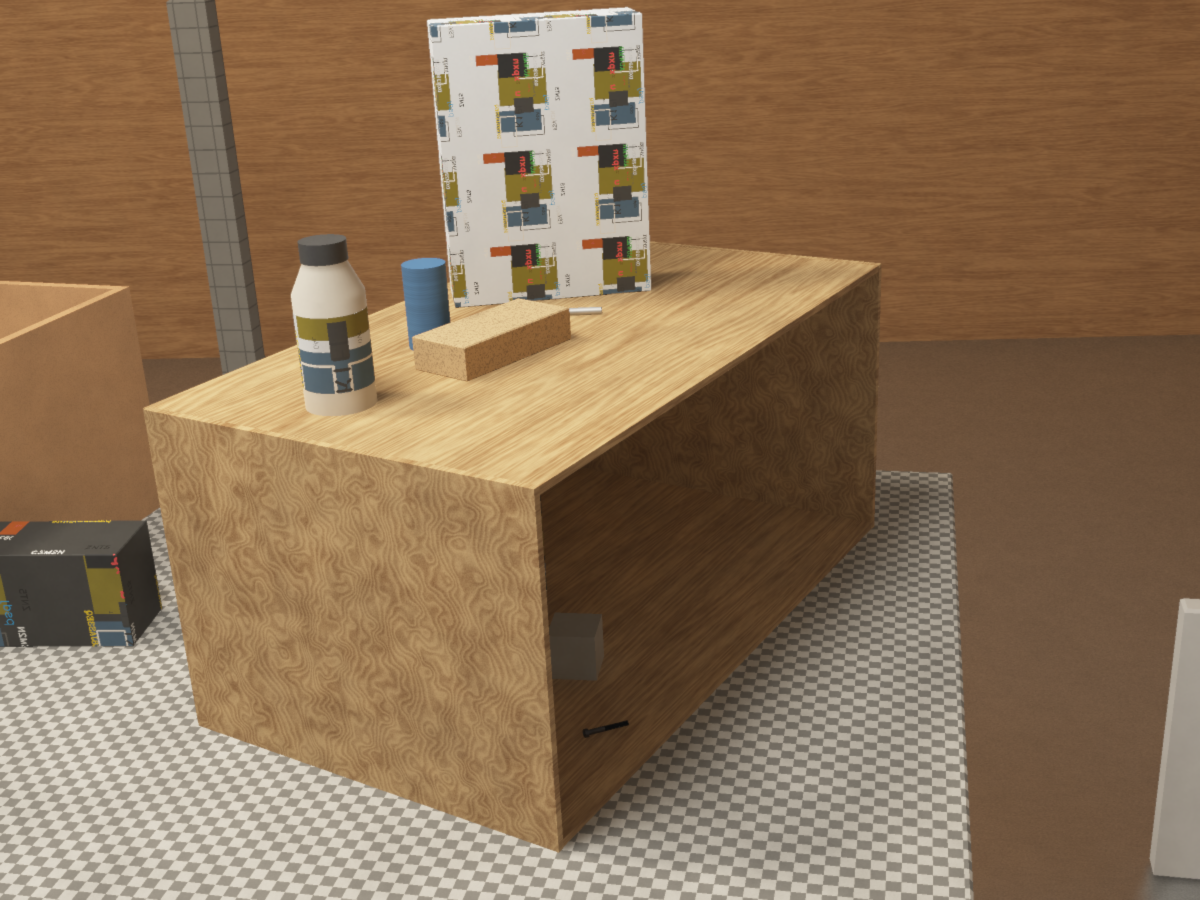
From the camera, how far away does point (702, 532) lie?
4.186ft

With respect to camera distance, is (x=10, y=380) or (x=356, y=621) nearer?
(x=356, y=621)

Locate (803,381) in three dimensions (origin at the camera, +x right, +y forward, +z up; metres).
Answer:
(0.180, 1.265, 0.061)

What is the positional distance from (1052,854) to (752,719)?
3.730 ft

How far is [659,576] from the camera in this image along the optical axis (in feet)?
3.935

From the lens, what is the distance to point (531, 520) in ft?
2.597

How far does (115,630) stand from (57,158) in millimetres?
3280

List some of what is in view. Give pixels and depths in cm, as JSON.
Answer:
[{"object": "cube", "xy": [576, 646], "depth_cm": 104.0}, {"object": "box", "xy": [542, 154], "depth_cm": 109.6}]

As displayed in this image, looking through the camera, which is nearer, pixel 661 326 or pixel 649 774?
pixel 649 774

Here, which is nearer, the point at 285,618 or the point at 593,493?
the point at 285,618

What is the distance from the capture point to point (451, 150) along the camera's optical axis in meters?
1.084

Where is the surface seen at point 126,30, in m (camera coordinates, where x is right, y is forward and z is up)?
(-1.294, 3.901, 1.147)

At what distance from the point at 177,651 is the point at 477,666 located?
38.0 centimetres

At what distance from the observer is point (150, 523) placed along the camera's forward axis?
136.4 centimetres

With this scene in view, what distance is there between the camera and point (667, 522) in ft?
4.262

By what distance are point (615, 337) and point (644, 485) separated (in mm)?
364

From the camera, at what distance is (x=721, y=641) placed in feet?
3.586

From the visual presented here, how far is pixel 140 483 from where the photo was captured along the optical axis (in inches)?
53.80
